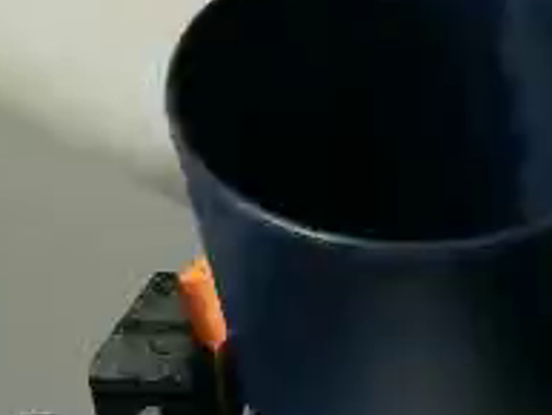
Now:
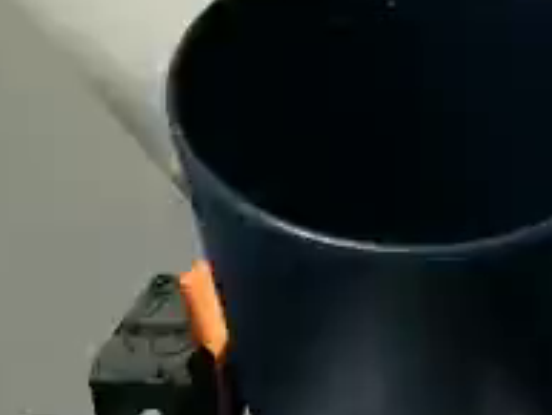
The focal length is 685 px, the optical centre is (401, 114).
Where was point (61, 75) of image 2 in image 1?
[118, 187]
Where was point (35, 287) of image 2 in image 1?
hidden
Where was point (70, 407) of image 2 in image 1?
out of view
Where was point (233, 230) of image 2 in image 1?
on the gripper
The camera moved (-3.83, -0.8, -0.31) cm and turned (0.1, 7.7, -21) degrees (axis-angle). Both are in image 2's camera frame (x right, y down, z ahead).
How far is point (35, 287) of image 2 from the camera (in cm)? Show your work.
In image 1: hidden, so can't triangulate
Estimated depth ≈ 37.3 cm
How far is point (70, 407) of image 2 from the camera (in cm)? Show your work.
In image 1: out of view, so can't triangulate
Estimated depth ≈ 36.9 cm
